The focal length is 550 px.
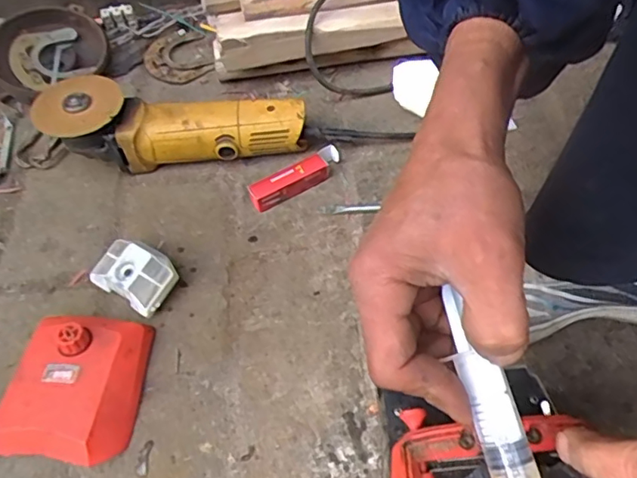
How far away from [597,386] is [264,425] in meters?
0.284

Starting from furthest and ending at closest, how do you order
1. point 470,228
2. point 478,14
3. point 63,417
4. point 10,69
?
point 10,69, point 63,417, point 478,14, point 470,228

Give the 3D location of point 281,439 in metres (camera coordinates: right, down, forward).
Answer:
(-0.031, 0.165, 0.455)

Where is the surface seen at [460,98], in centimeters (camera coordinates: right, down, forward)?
(6.7, -6.7, 26.1)

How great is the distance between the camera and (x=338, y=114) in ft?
2.233

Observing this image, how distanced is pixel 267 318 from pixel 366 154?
23.3 cm

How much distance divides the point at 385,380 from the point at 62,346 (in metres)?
0.327

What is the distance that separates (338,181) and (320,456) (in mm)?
293

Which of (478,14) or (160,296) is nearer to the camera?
(478,14)

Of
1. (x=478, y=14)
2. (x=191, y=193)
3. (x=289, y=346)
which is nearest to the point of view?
(x=478, y=14)

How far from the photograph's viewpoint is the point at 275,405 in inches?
18.61

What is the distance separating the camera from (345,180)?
2.011ft

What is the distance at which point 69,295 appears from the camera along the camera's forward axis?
0.555 metres

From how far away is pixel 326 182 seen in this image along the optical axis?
2.004ft

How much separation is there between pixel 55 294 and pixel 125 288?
0.096 metres

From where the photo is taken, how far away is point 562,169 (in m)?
0.339

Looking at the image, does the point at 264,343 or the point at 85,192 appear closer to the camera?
the point at 264,343

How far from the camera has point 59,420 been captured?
0.438 metres

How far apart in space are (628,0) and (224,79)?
543mm

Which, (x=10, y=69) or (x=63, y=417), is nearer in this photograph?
(x=63, y=417)

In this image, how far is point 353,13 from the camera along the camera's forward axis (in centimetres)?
66.9

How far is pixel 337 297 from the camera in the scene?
0.526 m

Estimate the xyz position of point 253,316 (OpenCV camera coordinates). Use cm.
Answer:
(-6.1, 7.3, 52.0)
